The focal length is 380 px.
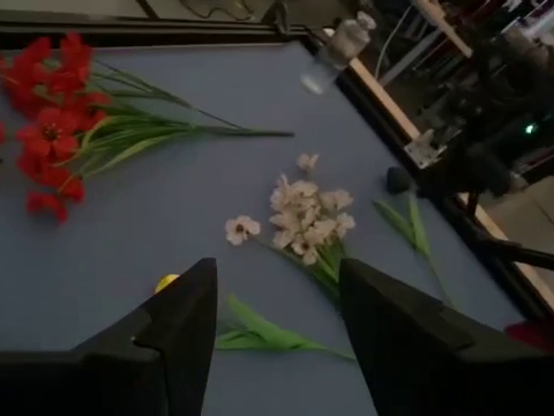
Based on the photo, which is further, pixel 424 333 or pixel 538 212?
pixel 538 212

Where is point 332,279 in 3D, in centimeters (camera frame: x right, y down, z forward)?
(5.7, 7.3, 39.2)

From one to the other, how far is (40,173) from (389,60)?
3.619m

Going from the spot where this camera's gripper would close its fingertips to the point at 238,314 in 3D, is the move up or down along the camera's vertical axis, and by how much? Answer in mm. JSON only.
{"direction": "down", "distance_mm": 64}

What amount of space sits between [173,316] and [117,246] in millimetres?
245

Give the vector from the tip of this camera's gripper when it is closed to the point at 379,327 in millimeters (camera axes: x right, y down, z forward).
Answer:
(20, 5, -29)

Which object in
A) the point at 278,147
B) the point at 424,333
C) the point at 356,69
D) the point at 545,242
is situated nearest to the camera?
the point at 424,333

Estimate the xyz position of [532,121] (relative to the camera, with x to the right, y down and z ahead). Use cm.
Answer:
(26.7, -9.0, 41.3)

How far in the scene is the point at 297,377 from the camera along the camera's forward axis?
0.326 metres

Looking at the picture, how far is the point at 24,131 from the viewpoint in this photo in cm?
22.5

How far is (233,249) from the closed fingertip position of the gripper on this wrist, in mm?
254

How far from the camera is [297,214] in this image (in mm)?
410

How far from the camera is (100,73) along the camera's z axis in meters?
0.371

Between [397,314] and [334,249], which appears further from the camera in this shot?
[334,249]

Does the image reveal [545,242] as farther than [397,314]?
Yes

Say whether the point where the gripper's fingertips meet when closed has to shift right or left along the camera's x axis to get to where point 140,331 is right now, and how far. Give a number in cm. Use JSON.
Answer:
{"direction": "left", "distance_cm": 2.5}

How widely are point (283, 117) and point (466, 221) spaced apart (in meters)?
0.382

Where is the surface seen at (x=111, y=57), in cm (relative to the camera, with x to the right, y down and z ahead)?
(-18.1, -16.5, 39.4)

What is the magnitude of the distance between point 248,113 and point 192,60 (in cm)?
10.0

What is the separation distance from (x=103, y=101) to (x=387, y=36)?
350.6cm

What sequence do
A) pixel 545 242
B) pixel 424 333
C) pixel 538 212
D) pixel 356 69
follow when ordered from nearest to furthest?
1. pixel 424 333
2. pixel 356 69
3. pixel 545 242
4. pixel 538 212

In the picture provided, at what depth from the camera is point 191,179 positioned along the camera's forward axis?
14.63 inches

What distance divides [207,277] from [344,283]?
0.119ft

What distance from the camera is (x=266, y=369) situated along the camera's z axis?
1.025ft

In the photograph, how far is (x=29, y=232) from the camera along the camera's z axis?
252mm

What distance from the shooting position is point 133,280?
282mm

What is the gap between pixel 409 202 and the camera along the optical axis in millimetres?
629
